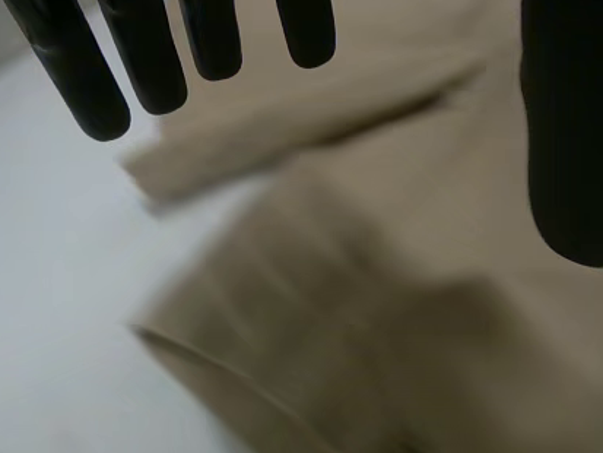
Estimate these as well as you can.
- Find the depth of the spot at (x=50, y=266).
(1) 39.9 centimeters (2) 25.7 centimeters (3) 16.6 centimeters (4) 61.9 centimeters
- (1)
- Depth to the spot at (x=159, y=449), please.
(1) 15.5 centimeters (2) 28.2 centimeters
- (2)
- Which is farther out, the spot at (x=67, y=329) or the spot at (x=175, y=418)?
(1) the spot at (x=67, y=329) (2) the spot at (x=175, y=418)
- (1)
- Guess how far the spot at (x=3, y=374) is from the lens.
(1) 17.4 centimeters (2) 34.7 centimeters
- (2)
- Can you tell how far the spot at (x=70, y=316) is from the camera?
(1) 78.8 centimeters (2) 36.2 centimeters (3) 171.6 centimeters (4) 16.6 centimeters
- (2)
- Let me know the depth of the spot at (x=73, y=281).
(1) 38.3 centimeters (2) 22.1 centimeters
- (1)
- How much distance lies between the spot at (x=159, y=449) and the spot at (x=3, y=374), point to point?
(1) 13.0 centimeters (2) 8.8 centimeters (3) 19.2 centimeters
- (1)
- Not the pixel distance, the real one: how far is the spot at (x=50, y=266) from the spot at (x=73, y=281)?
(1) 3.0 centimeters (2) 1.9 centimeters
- (1)
